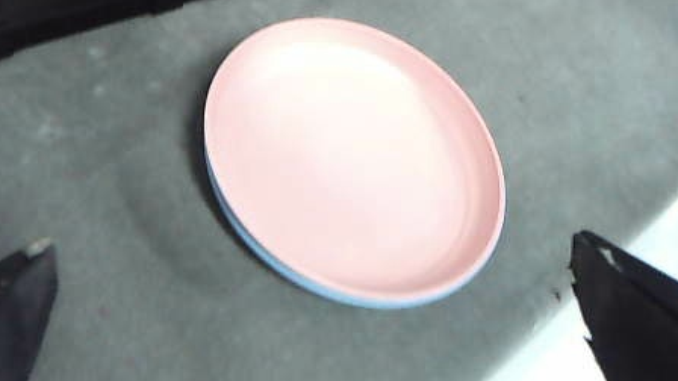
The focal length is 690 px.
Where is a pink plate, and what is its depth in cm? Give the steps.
Location: (353, 159)
Endpoints: (224, 61), (480, 266)
Span in pixels = sqrt((480 - 224)^2 + (266 - 61)^2) = 328 px
Actual span ≈ 20.0 cm
Distance = focal length * actual span / span in pixels = 690 * 20.0 / 328 = 42.1 cm
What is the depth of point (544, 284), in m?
0.449
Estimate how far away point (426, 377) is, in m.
0.388
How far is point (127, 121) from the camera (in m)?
0.426
